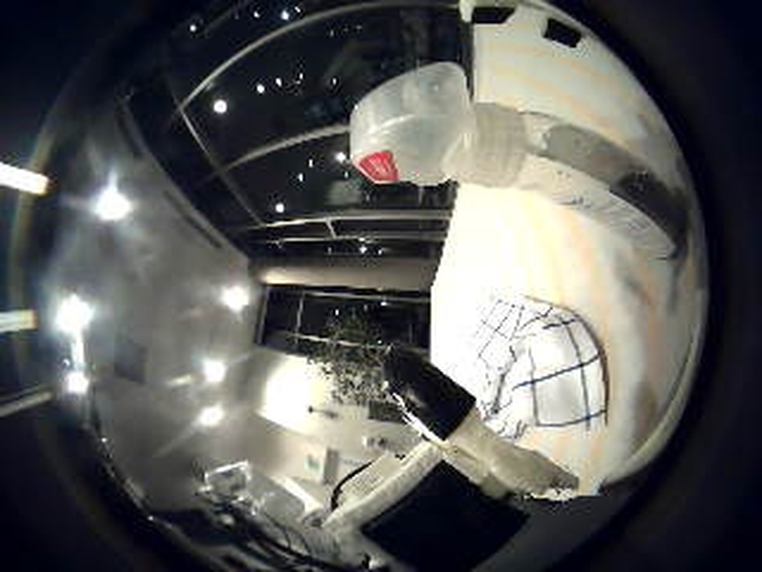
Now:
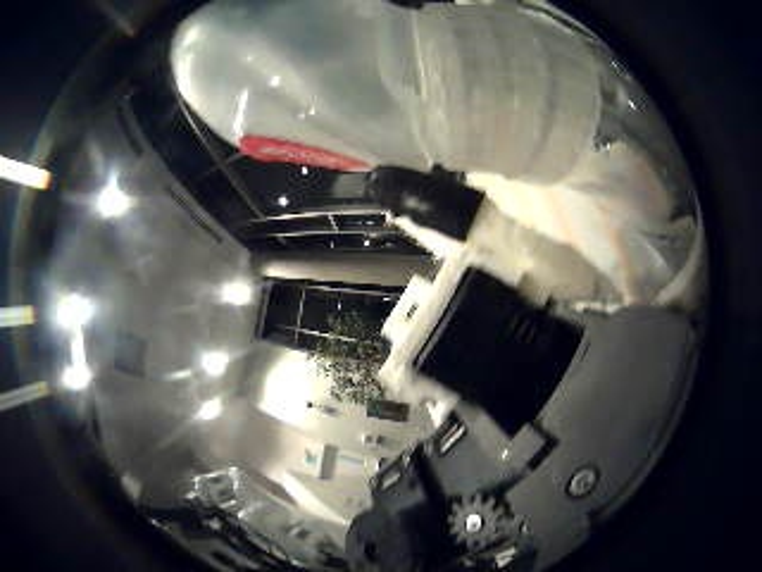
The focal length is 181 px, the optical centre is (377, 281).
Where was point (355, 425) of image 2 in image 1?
[357, 428]
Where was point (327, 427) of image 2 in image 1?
[329, 432]
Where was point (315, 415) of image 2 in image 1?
[316, 420]
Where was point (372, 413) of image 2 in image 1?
[374, 416]
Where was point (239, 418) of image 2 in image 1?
[240, 423]
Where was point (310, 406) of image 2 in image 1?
[311, 410]
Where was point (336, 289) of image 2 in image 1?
[334, 294]
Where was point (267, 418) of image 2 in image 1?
[268, 423]
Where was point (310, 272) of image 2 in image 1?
[308, 278]
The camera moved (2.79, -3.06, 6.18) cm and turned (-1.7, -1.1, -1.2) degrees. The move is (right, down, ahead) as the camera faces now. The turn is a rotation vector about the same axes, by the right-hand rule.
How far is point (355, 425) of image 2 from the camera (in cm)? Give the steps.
Same point in image 1: (357, 428)
Lens distortion: too large to triangulate
Depth by eye ≈ 272.0 cm
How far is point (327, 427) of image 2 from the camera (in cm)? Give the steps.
Same point in image 1: (329, 432)
Lens distortion: too large to triangulate
Depth by eye ≈ 274.6 cm
